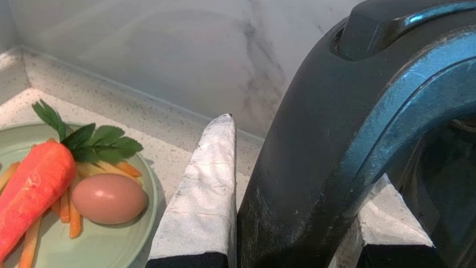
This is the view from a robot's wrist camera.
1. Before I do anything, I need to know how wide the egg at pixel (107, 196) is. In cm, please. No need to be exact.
4 cm
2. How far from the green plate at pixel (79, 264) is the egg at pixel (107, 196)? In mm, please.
60 mm
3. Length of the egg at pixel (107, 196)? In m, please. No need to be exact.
0.06 m
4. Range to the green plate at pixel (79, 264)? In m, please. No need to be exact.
0.30 m
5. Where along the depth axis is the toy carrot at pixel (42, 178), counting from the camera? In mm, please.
306 mm
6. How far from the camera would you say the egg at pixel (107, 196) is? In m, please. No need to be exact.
0.32 m
